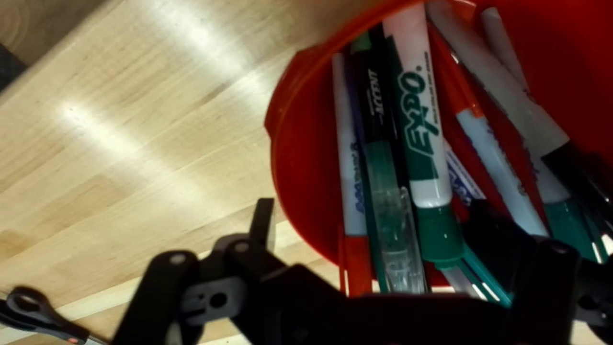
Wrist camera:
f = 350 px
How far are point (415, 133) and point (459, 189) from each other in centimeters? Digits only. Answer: 3.6
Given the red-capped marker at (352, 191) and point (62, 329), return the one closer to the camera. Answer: red-capped marker at (352, 191)
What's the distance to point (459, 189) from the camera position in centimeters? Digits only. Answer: 15.2
